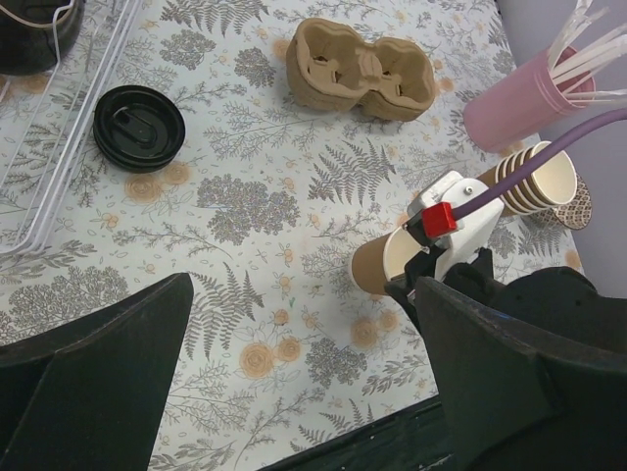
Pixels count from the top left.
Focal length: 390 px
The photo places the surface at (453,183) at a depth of 26 centimetres.
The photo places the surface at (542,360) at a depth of 7 centimetres.
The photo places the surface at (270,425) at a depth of 43 centimetres.
